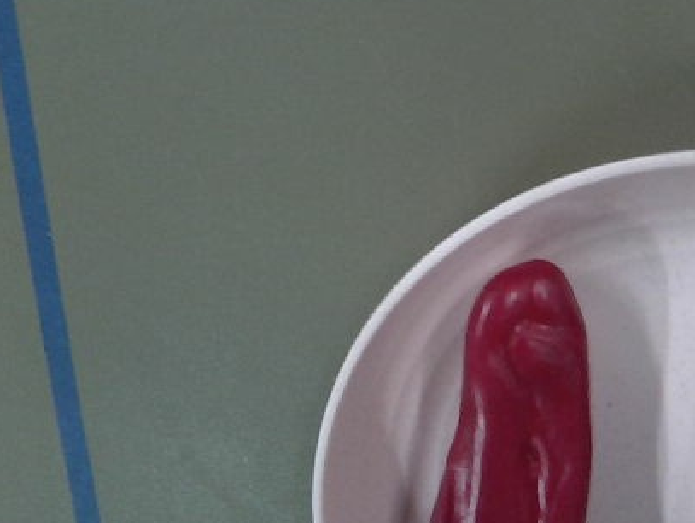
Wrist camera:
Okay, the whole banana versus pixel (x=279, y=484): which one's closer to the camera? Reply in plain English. I'd need a view that shows the whole banana, and this one doesn't.
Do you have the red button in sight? No.
Locate the chili and estimate the distance from the camera (centimeters). (x=521, y=465), 19 cm
